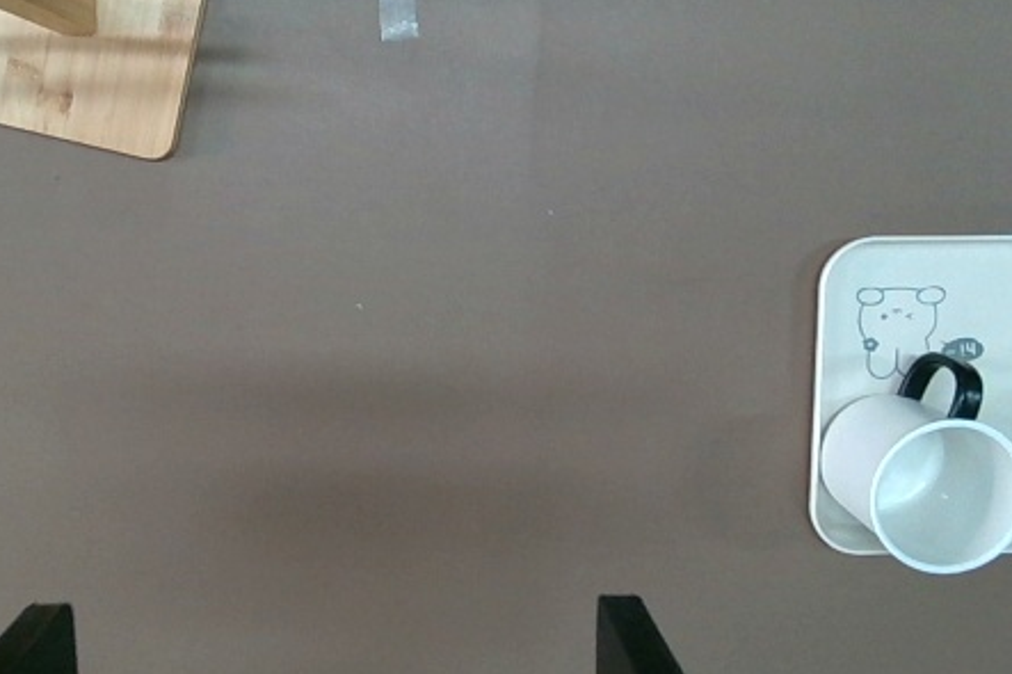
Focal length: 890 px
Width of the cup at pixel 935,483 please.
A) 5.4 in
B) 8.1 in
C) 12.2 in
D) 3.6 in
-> D
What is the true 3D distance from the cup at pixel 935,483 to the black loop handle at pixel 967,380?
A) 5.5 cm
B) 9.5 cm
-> B
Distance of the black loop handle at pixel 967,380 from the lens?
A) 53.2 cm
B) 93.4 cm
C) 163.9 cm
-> A
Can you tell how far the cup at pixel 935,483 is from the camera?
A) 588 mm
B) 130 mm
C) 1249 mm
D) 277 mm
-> A
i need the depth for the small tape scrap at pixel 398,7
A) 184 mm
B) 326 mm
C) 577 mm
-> C
